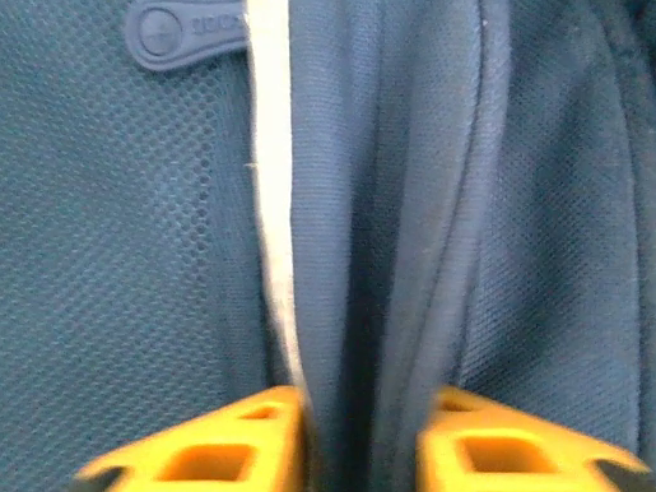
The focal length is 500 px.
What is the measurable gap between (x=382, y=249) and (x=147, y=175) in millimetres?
47

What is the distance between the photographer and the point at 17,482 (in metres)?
0.099

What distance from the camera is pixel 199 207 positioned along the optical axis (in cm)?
9.6

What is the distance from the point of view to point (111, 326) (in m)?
0.095

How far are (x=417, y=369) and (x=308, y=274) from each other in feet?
0.076

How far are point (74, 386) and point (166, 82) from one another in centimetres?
6.1

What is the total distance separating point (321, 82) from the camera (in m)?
0.083

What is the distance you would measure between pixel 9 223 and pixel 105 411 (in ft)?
0.135

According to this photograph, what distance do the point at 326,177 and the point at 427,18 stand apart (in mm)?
32

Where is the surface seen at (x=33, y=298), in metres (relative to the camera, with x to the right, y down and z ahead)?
(-0.057, 0.010, 0.098)

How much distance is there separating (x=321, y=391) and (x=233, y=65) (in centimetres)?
6.3

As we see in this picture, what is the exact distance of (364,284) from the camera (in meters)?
0.092

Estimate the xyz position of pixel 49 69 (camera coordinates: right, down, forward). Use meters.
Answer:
(-0.054, -0.034, 0.096)

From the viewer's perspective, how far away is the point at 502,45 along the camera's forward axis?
7.7 cm

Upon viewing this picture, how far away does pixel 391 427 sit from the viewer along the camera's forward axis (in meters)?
0.076

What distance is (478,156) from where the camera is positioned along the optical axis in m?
0.075

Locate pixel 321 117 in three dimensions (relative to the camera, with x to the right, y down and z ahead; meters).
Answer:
(-0.001, -0.022, 0.083)

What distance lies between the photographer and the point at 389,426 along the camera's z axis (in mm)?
76
